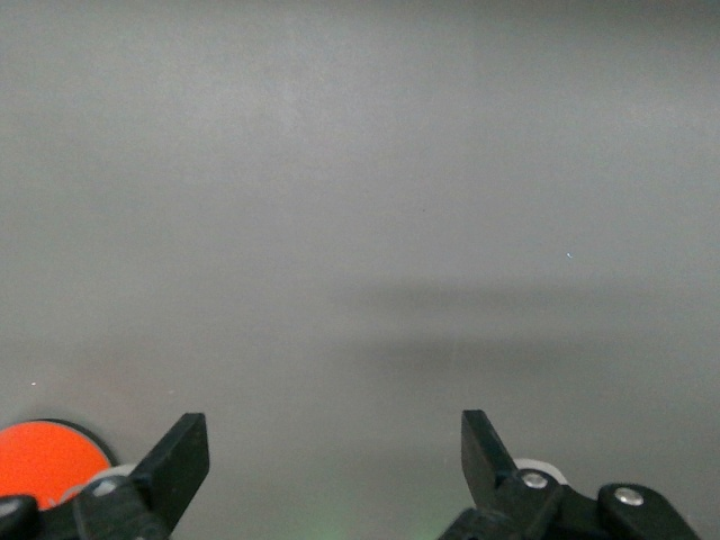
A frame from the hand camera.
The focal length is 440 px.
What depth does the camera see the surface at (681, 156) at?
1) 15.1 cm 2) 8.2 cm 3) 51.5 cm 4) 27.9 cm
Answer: 3
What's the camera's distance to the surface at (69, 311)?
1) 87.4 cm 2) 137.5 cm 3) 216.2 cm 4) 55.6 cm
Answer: 4
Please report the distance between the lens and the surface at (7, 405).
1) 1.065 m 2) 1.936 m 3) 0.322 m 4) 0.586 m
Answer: 4
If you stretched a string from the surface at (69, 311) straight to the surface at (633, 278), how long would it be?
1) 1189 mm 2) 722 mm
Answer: 2
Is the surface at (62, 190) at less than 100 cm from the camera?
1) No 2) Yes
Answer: 2
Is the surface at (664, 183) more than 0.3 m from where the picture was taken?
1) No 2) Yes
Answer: 2
